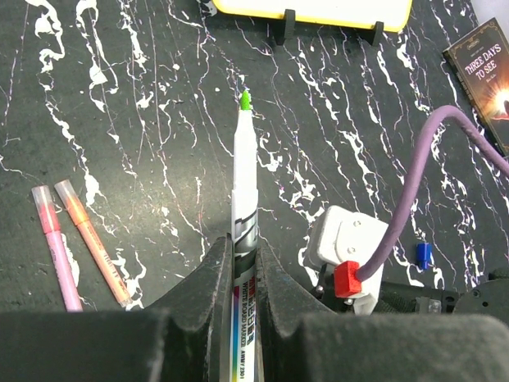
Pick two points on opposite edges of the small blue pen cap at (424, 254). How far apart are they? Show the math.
Physical span: about 3.6 cm
Endpoints: (424, 243), (424, 270)
Apparent span = 270 - 243 = 27 px
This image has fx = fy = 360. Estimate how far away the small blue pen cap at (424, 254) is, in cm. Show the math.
Depth = focal length * physical span / apparent span = 360 * 3.6 / 27 = 48.0 cm
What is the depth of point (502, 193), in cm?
58.4
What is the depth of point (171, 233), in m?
0.339
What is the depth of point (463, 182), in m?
0.544
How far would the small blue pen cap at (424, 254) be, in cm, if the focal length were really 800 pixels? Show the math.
Depth = focal length * physical span / apparent span = 800 * 3.6 / 27 = 106.7 cm
